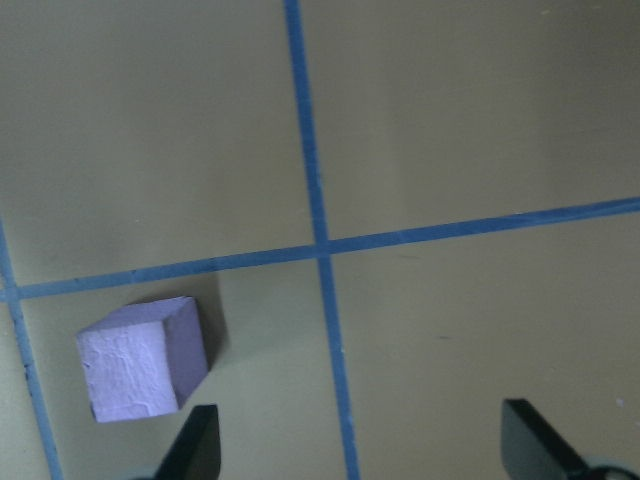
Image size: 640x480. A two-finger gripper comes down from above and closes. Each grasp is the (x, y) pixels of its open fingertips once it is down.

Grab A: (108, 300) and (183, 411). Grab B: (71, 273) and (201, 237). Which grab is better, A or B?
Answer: A

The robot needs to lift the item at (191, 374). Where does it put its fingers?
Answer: [[96, 307], [201, 399]]

